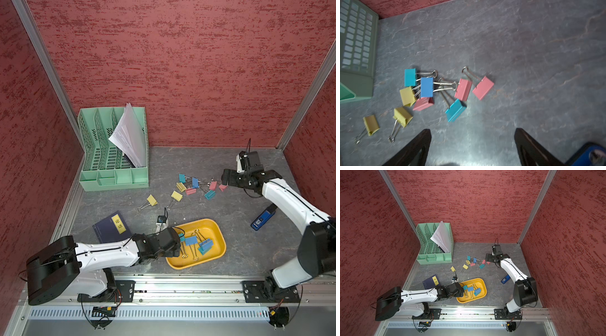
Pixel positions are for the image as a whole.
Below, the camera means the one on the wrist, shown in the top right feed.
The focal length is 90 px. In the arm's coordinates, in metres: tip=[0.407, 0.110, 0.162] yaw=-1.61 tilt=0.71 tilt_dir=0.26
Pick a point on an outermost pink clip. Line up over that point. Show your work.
Outermost pink clip: pixel (483, 88)
Spot straight below the gripper: (485, 115)
Gap right in the image ≈ -0.005 m
Gap up in the image ≈ 0.064 m
Image right, in the arm's axes = (cos(yaw), sin(yaw)) = (cos(-1.61), sin(-1.61)) = (-0.039, -0.999)
Image up, in the arm's axes = (-sin(yaw), cos(yaw)) = (0.999, -0.039)
Move = gap right · image right + gap up · image up = -0.005 · (-0.039, -0.999) + 0.064 · (0.999, -0.039) = (0.064, 0.002) m
New position = tip + move = (0.407, 0.110) + (0.064, 0.002) = (0.471, 0.112) m
Length of the move = √(0.064² + 0.002²) = 0.064 m
Lined up to begin with (within 0.02 m)? 0.064 ≥ 0.02, so no
